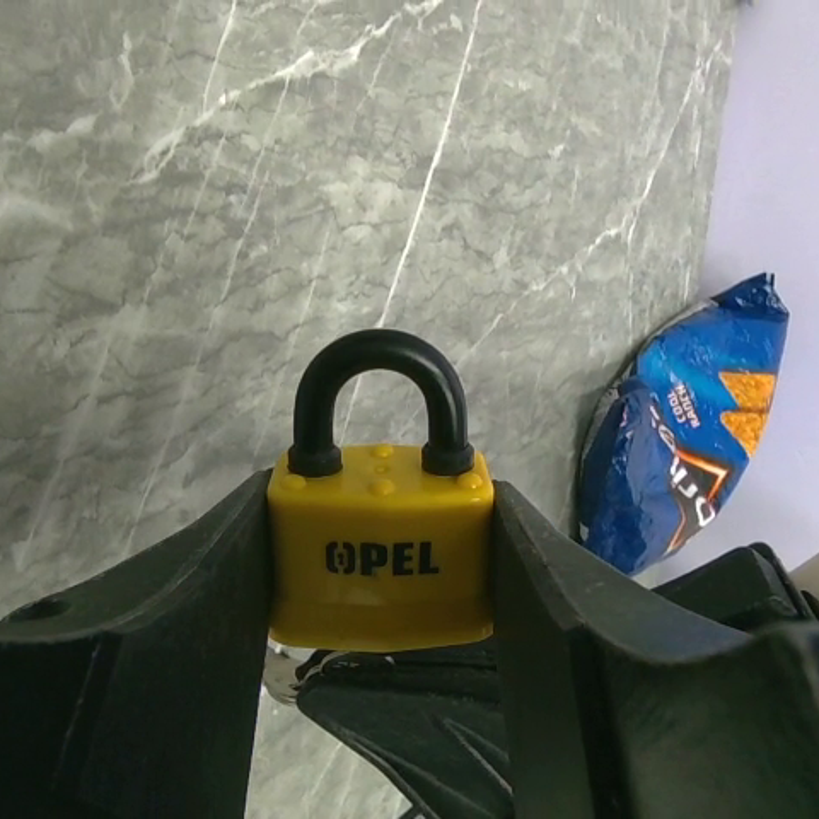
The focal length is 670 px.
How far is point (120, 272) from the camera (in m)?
0.19
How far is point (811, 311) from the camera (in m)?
0.59
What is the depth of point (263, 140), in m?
0.21
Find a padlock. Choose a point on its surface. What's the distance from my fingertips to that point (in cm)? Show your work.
Where the fingertips would meet: pixel (389, 493), depth ≈ 14.9 cm
Padlock: pixel (381, 524), depth ≈ 12.3 cm
Forward = object depth − fingertip depth = 12.3 − 14.9 = -2.6 cm
Right of the fingertips ≈ 0.0 cm
Down from the fingertips ≈ 0.3 cm
Total distance = √(forward² + right² + down²) = √((-2.6)² + 0.0² + 0.3²) = 2.6 cm
